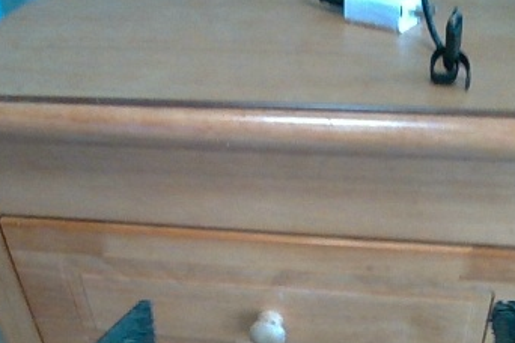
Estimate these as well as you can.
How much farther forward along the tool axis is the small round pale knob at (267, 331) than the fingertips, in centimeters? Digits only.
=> 22.1
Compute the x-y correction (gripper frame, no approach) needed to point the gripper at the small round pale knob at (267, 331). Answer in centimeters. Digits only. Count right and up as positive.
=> [-0.9, -21.8]
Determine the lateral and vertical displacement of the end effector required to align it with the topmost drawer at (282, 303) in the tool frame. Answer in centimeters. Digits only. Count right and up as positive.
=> [0.1, -20.7]
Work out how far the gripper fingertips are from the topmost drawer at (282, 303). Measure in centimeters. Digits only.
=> 31.5
